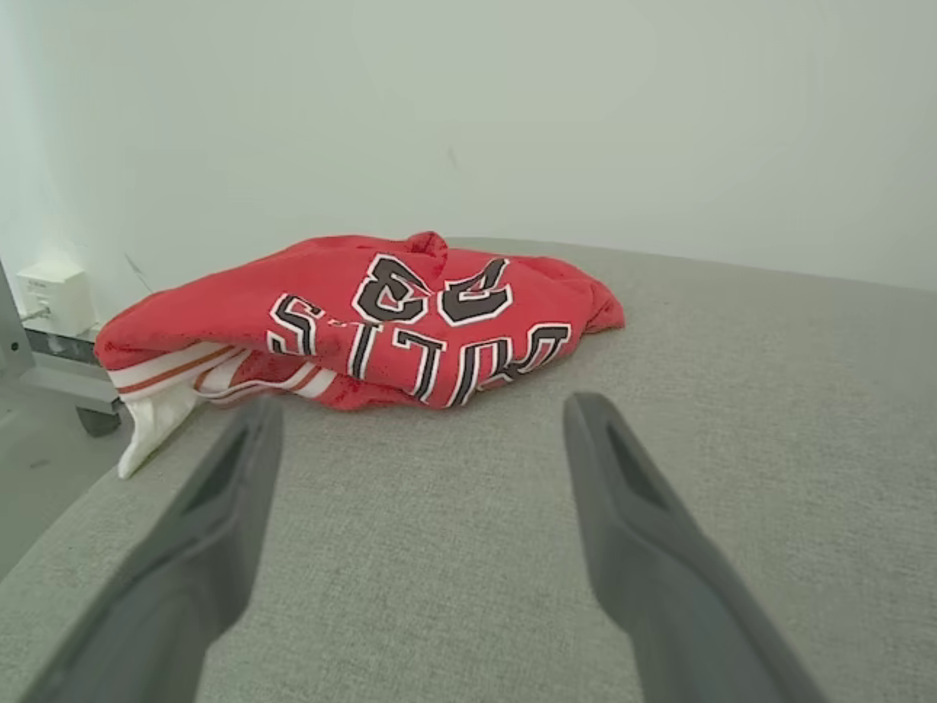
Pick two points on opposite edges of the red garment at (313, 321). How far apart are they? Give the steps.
True span ≈ 27.7 cm
Edges: (106, 325), (622, 317)
Apparent span = √((622 - 106)² + (325 - 317)²) = 516 px
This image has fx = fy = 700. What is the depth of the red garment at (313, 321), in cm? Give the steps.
Depth = focal length × true span / apparent span = 700 × 27.7 / 516 = 37.6 cm
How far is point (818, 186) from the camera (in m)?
0.619
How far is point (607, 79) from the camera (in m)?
0.639
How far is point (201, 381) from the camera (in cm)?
36.7
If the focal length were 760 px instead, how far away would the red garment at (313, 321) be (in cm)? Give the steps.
Depth = focal length × true span / apparent span = 760 × 27.7 / 516 = 40.8 cm
